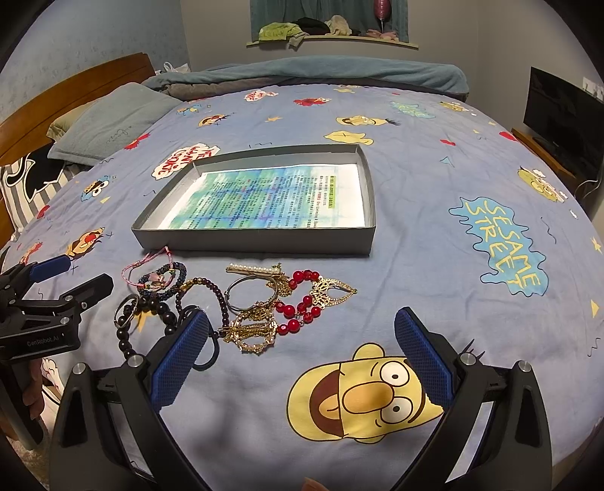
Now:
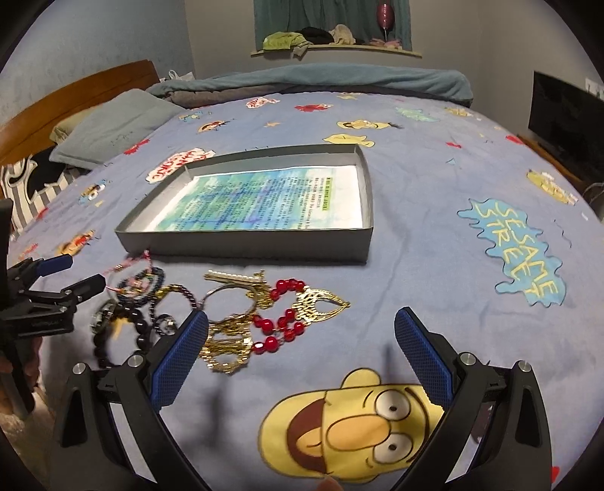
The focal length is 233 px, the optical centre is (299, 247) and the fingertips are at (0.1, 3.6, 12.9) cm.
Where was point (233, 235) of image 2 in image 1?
[248, 233]
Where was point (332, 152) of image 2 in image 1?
[335, 151]
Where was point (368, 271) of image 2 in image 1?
[371, 263]
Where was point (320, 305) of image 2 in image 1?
[332, 292]
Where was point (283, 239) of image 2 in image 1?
[295, 236]
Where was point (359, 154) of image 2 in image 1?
[360, 154]
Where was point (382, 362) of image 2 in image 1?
[385, 339]
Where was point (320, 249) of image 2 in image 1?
[330, 245]
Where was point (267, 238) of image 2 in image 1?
[280, 235]
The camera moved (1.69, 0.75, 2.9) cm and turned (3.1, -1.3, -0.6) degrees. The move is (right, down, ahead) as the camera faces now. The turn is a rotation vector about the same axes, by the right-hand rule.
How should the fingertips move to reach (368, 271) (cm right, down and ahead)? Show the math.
Match in image 1: (371, 263)
Lens distortion: small
Corrected for the turn = (371, 263) rotated by (-3.1, 1.3, 0.6) degrees = (377, 277)
Parallax in x = 377 − 368 = 9 px, too small to triangulate
Depth ≈ 18.0 cm
Right of the camera ≈ 5.5 cm
Down from the camera ≈ 1.9 cm
From the fingertips = (right, down, depth) − fingertips = (5.5, 1.9, 18.0) − (0.1, 3.6, 12.9) = (5.4, -1.7, 5.1) cm
Between the fingers? no
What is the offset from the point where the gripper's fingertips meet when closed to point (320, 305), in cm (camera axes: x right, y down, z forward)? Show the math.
Match in image 1: (332, 292)
Lens distortion: small
Corrected for the turn = (332, 292) rotated by (-3.1, 1.3, 0.6) degrees = (337, 306)
Parallax in x = 337 − 320 = 17 px
Pixels from centre = 337 − 299 = 38 px
Depth = (focal length × move right − pixels from centre × move ahead) / parallax = (233 × 1.69 − 38 × 2.9) / 17 = (393.77 − 110.2) / 17 = 283.57 / 17 = 16.7 cm
Right of the camera = (x − centre x) × depth / focal length = (320 − 299) × 16.7 / 233 = 1.5 cm
Down from the camera = (y − centre y) × depth / focal length = (305 − 247) × 16.7 / 233 = 4.2 cm
From the fingertips = (right, down, depth) − fingertips = (1.5, 4.2, 16.7) − (0.1, 3.6, 12.9) = (1.4, 0.6, 3.8) cm
Between the fingers? no
